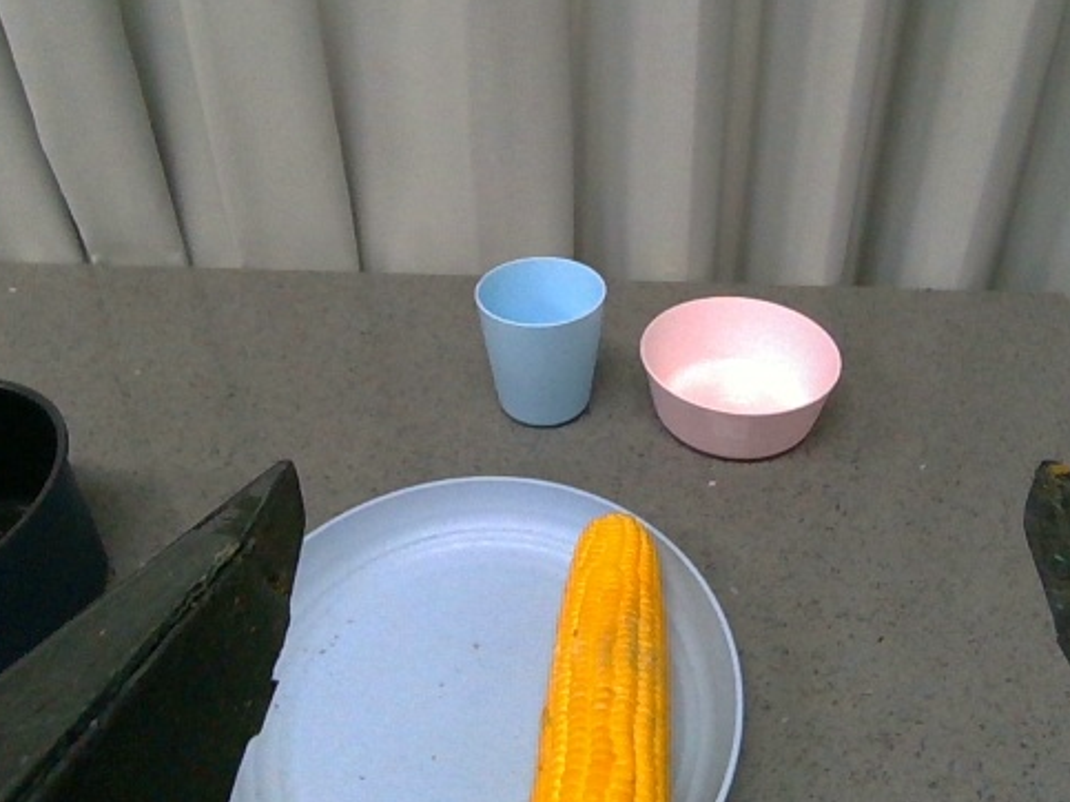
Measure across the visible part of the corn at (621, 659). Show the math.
Actual span ≈ 4.6 cm
Endpoints: (554, 659), (670, 659)
Span in pixels = 670 − 554 = 116 px
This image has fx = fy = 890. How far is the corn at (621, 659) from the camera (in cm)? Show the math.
Depth = focal length × actual span ÷ span in pixels = 890 × 4.6 ÷ 116 = 35.3 cm
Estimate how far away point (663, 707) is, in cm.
33.8
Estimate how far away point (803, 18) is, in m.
0.624
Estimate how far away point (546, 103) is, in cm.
64.3
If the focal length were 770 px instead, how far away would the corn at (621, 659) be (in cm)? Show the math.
Depth = focal length × actual span ÷ span in pixels = 770 × 4.6 ÷ 116 = 30.5 cm
